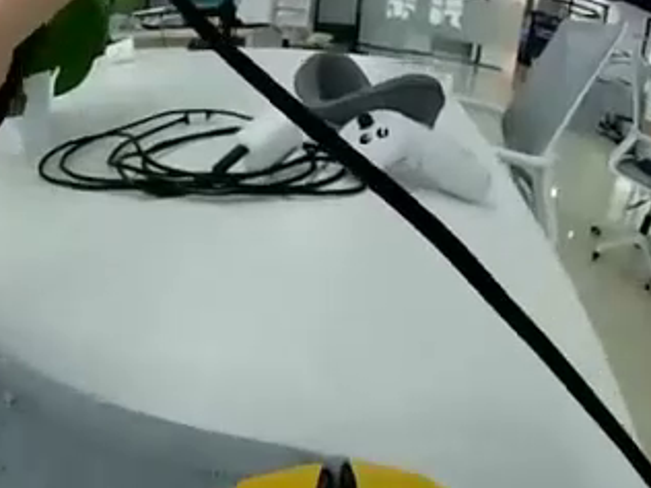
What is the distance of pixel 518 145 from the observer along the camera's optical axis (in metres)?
0.955

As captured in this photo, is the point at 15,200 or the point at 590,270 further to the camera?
the point at 590,270

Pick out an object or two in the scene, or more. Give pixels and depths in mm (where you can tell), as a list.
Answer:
- table [246, 303]: 215 mm
- black cable [505, 305]

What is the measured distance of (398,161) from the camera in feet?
1.148

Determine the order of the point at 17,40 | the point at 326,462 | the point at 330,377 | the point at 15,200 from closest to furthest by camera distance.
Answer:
the point at 17,40 → the point at 326,462 → the point at 330,377 → the point at 15,200

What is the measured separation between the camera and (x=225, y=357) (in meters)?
0.182

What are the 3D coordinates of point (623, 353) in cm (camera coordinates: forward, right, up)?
(137.2, 115.5, -41.4)

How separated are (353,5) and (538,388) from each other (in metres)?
6.232

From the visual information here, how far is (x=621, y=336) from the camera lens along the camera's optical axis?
4.779 feet

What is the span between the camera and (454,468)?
140 mm

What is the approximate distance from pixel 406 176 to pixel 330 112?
3.71 inches

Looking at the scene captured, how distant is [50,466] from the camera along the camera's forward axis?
12.0 cm

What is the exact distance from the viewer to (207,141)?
432 millimetres

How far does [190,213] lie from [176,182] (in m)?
0.040

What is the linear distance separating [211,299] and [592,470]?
0.194m

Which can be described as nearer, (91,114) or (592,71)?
(91,114)

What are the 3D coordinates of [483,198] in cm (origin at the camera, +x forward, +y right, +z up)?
(35.3, 13.3, 4.0)

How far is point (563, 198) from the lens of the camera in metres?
2.682
